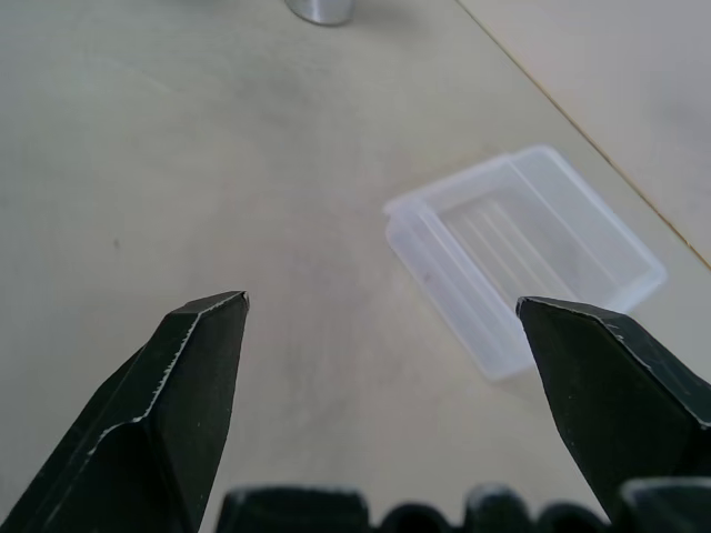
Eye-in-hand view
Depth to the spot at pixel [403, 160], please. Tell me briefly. The z-distance from the camera to the spot at pixel [403, 160] is 26.9 cm.
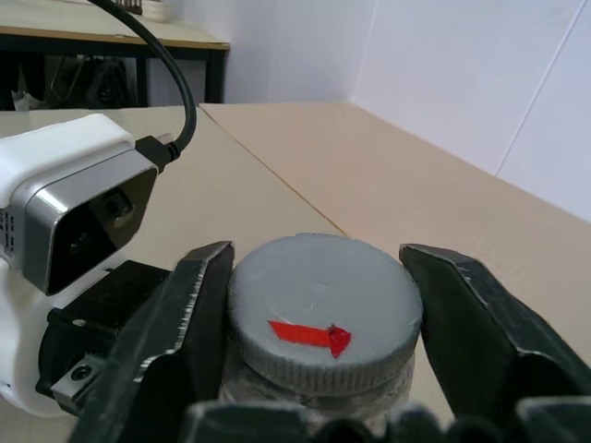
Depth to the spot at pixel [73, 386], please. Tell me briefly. The z-distance from the camera to the spot at pixel [73, 386] is 12.3 cm.
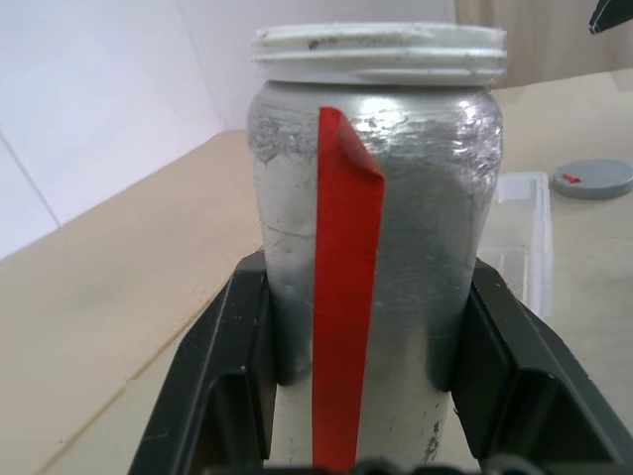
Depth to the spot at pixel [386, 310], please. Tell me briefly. The z-distance from the camera to the spot at pixel [386, 310] is 6.4 cm.
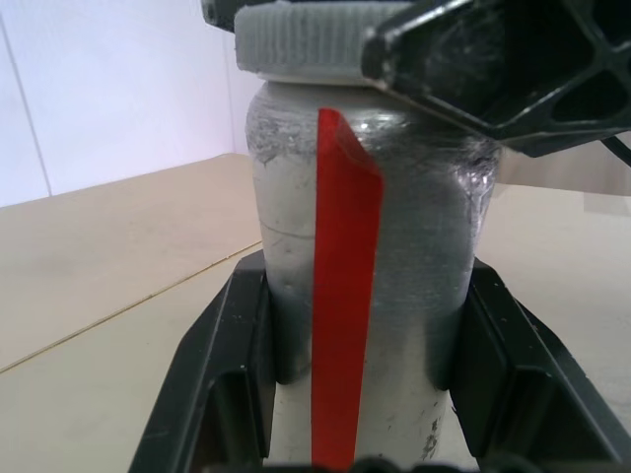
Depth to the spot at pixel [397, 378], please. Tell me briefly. The z-distance from the camera to the spot at pixel [397, 378] is 7.2 cm.
